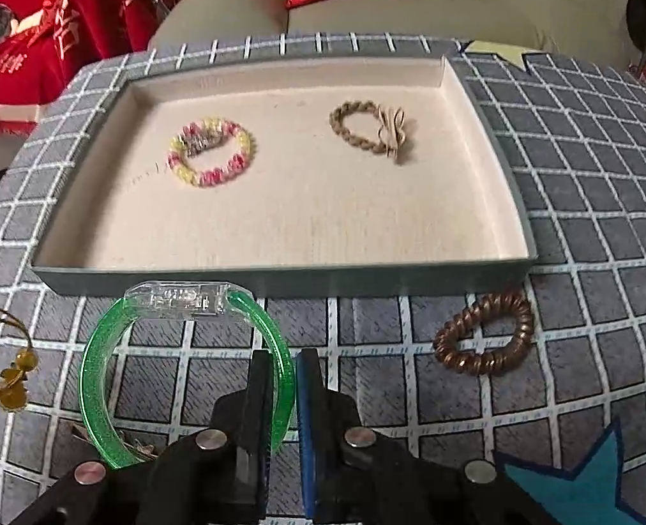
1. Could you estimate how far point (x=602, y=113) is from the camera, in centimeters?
31.1 centimeters
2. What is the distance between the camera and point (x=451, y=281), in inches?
7.7 inches
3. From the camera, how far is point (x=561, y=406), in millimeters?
172 millimeters
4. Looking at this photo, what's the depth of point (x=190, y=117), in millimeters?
306 millimeters
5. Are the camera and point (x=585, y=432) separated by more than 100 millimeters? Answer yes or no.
yes
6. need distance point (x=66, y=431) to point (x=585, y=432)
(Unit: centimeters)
28.5 centimeters
